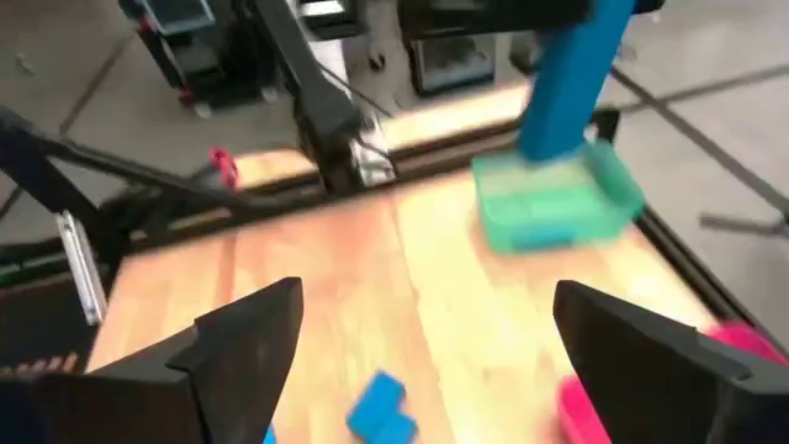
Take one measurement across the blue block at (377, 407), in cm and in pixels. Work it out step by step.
Physical span ~ 3.3 cm
Edge pixels: (361, 397), (390, 416)
Apparent span = sqrt((390 - 361)**2 + (416 - 397)**2) = 35 px
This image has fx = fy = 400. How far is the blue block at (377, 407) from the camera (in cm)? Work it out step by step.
Depth = focal length * physical span / apparent span = 400 * 3.3 / 35 = 37.7 cm
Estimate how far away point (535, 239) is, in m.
0.497
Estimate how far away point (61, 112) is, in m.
2.877
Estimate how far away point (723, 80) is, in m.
2.061
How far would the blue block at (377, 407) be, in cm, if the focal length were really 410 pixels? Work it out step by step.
Depth = focal length * physical span / apparent span = 410 * 3.3 / 35 = 38.7 cm
